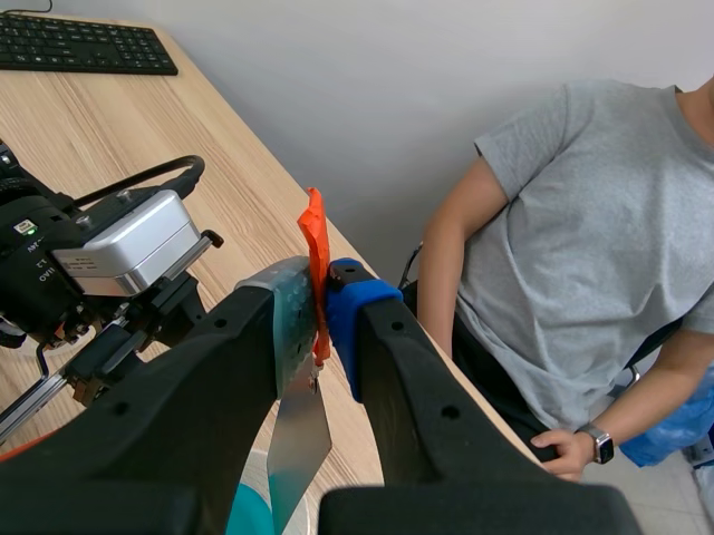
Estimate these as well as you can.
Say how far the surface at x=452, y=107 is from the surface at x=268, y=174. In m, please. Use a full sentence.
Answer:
Measured in 3D, the distance from the surface at x=452, y=107 to the surface at x=268, y=174 is 0.449 metres.
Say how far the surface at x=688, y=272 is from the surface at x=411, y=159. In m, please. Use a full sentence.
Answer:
Measured in 3D, the distance from the surface at x=688, y=272 to the surface at x=411, y=159 is 0.566 metres.
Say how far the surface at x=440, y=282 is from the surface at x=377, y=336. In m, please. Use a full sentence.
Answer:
Measured in 3D, the distance from the surface at x=440, y=282 to the surface at x=377, y=336 is 0.701 metres.
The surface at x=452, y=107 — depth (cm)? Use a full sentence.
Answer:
From where the picture was taken, the surface at x=452, y=107 is about 89.4 centimetres away.
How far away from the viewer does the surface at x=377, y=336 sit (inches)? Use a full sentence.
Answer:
The surface at x=377, y=336 sits 3.5 inches from the camera.
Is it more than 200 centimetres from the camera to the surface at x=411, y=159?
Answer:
No.
